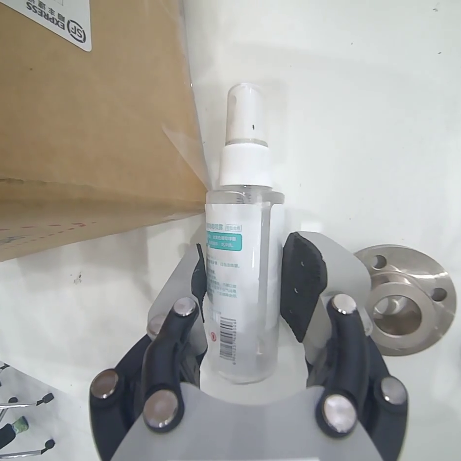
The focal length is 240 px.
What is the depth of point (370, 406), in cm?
6.3
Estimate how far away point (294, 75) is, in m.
0.118
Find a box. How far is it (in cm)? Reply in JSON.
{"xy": [71, 144], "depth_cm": 7.0}
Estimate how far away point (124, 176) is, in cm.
8.8
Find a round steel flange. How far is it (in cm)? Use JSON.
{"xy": [411, 306], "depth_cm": 9.8}
